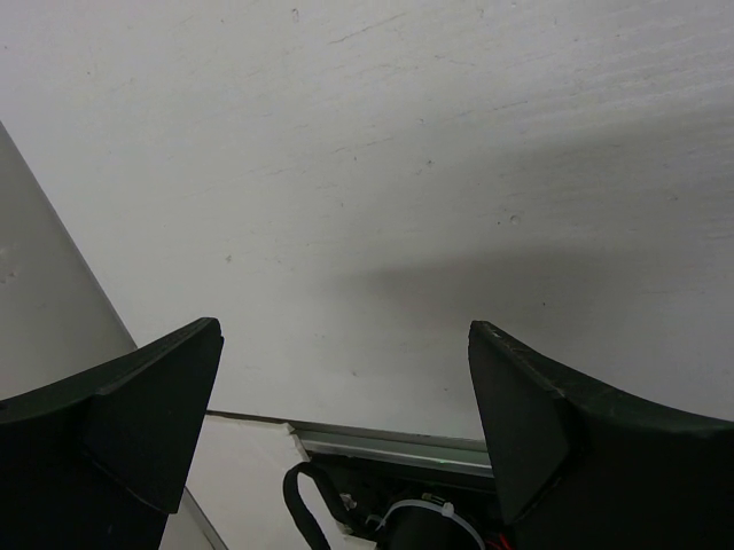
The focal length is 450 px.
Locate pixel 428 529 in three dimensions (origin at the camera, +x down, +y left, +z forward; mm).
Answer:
(148, -41, 264)

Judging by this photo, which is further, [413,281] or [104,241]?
[104,241]

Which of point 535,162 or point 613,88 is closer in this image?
point 613,88

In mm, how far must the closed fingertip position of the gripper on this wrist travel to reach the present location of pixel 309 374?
161

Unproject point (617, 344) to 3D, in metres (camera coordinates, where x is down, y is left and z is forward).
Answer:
(0.028, -0.113, 0.195)

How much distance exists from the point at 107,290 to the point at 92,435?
12.72 inches

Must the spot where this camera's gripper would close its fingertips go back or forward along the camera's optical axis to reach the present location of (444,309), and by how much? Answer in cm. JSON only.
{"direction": "forward", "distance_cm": 7.7}

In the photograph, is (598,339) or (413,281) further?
(413,281)

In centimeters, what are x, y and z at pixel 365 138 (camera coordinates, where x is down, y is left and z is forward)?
(-6.3, -0.3, 19.9)

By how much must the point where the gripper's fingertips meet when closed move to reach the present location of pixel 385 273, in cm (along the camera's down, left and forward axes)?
(-2.0, -1.9, 8.2)

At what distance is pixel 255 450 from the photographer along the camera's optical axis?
0.377m

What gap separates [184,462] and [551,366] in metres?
0.098

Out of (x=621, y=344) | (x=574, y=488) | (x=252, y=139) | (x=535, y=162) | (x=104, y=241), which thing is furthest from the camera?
(x=104, y=241)

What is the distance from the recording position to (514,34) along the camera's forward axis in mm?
155

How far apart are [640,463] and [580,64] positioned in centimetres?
14.0

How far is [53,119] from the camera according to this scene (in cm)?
28.7

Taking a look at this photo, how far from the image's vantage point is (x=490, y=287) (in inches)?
8.21

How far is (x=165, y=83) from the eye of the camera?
0.233 m

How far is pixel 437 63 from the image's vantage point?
17.1cm

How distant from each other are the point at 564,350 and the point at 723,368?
59mm

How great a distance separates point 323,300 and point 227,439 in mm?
203

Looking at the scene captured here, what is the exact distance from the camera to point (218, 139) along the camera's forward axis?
236mm

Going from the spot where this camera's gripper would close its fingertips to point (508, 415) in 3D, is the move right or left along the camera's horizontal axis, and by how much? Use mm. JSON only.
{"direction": "right", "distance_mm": 42}

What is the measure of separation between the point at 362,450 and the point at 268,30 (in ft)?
0.854

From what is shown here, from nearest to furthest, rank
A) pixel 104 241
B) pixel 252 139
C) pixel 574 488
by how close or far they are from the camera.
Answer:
1. pixel 574 488
2. pixel 252 139
3. pixel 104 241

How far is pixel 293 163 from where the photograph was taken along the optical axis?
223mm

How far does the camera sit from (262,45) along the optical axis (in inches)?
7.82
